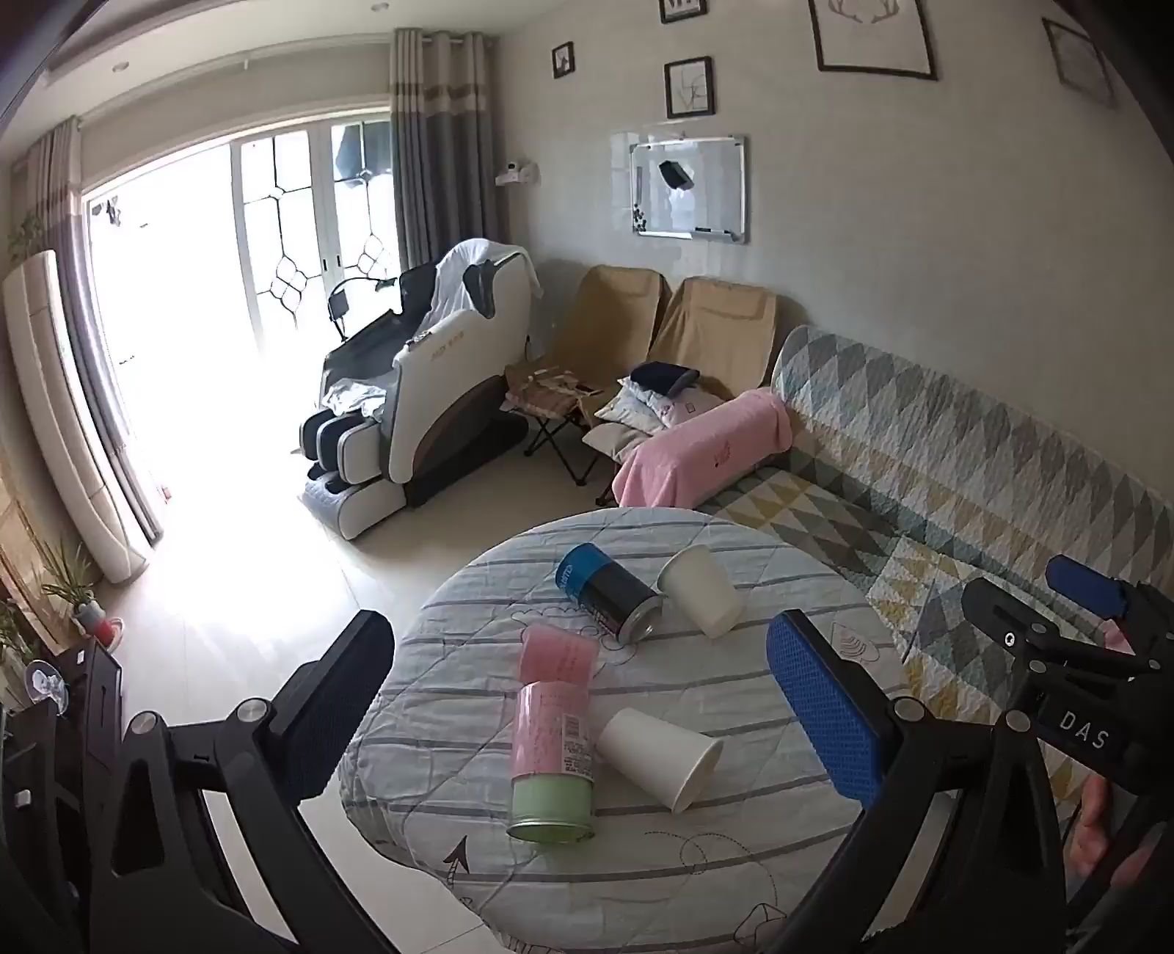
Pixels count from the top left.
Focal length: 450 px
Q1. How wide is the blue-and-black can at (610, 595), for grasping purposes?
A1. 60 mm

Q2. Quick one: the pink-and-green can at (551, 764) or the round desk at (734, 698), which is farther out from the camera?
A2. the round desk

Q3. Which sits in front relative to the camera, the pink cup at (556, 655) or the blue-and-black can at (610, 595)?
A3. the pink cup

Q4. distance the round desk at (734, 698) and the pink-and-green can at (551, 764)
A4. 202 mm

